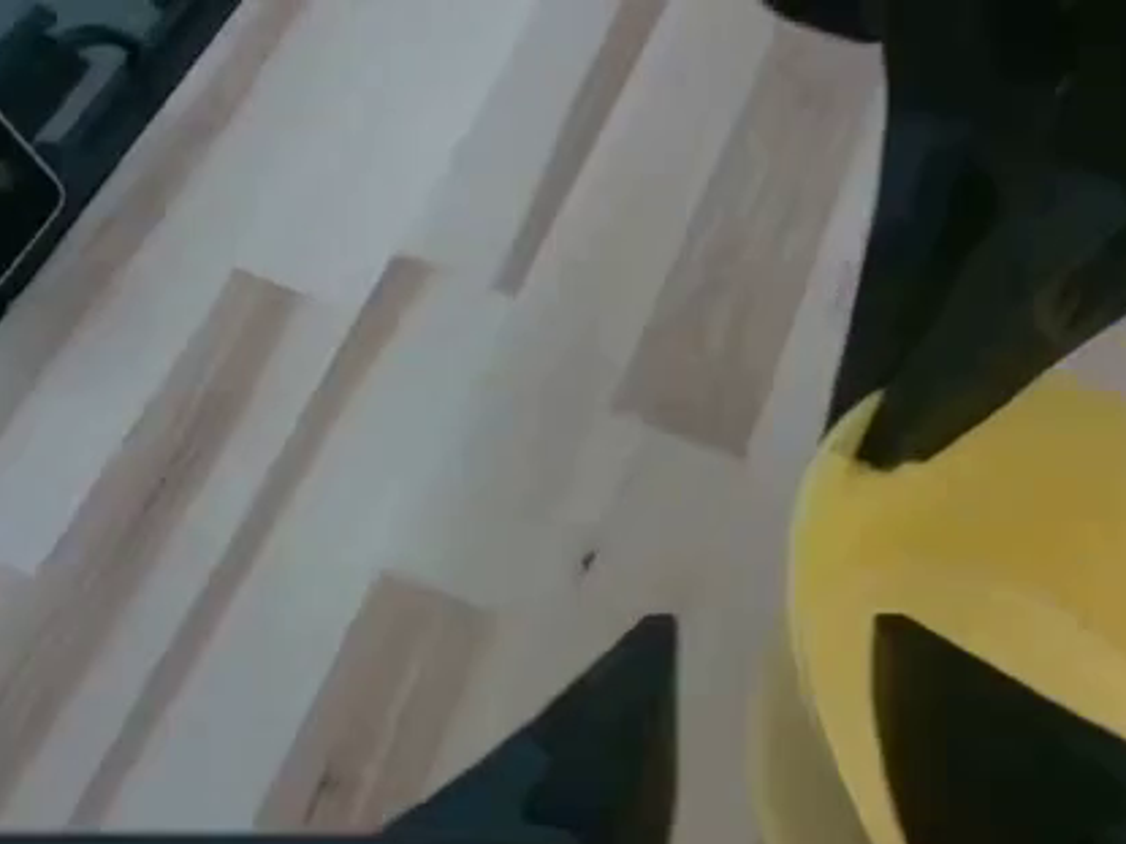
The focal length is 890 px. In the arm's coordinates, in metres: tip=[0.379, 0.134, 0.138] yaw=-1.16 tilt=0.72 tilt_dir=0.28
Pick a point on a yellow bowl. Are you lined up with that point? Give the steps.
Yellow bowl: at (1081, 544)
Going straight down, the gripper lands at: (666, 747)
Offset right in the image ≈ 0.074 m
Offset up in the image ≈ 0.032 m
Image right, in the arm's axes = (cos(yaw), sin(yaw)) = (cos(-1.16), sin(-1.16)) = (0.399, -0.917)
Image up, in the arm's axes = (-sin(yaw), cos(yaw)) = (0.917, 0.399)
Move = offset right × image right + offset up × image up = 0.074 × (0.399, -0.917) + 0.032 × (0.917, 0.399) = (0.059, -0.055) m
New position = tip + move = (0.379, 0.134) + (0.059, -0.055) = (0.438, 0.079) m
Length of the move = √(0.059² + (-0.055)²) = 0.081 m
Lined up (within 0.02 m)? 0.081 ≥ 0.02, so no
